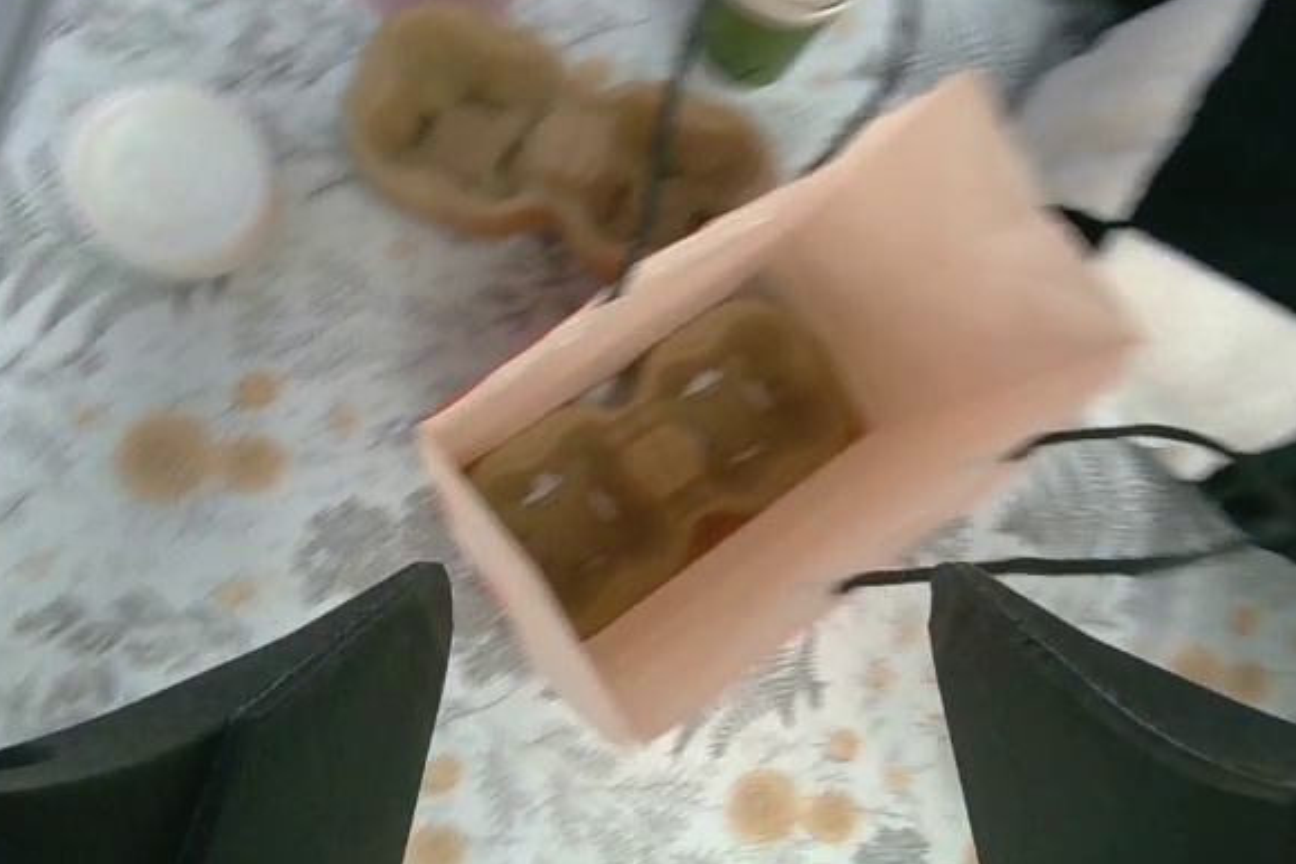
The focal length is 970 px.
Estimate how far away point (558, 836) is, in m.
0.504
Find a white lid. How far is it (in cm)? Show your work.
Position in the image: (168, 160)
Edge pixels: (72, 199), (268, 166)
Apparent size = √((268 − 72)² + (199 − 166)²) = 199 px
Actual size ≈ 9.2 cm
Distance = focal length × actual size / apparent size = 970 × 9.2 / 199 = 44.8 cm
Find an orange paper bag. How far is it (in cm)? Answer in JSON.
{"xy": [905, 249], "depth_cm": 39.4}
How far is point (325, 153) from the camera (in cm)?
52.5
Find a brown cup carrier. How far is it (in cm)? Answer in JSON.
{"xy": [498, 146], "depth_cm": 51.7}
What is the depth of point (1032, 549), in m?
0.592
